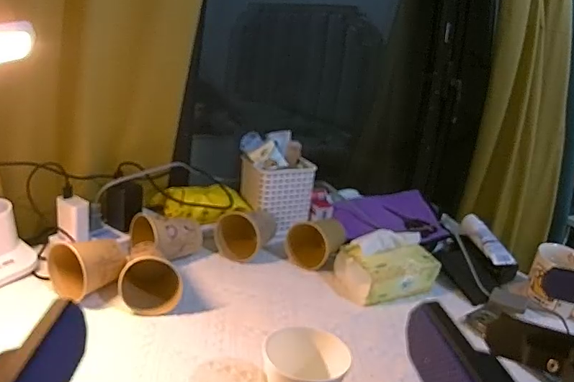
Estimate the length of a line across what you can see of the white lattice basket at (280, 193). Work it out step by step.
True size ≈ 11.5 cm
Edge pixels: (277, 238), (278, 169)
Apparent size = √((278 - 277)² + (238 - 169)²) = 69 px
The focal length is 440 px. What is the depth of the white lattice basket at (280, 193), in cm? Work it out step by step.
Depth = focal length × true size / apparent size = 440 × 11.5 / 69 = 73.3 cm
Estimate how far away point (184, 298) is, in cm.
52.9
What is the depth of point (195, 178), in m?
0.791
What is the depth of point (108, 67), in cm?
55.3
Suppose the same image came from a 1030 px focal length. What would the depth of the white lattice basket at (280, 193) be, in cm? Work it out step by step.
Depth = focal length × true size / apparent size = 1030 × 11.5 / 69 = 171.7 cm
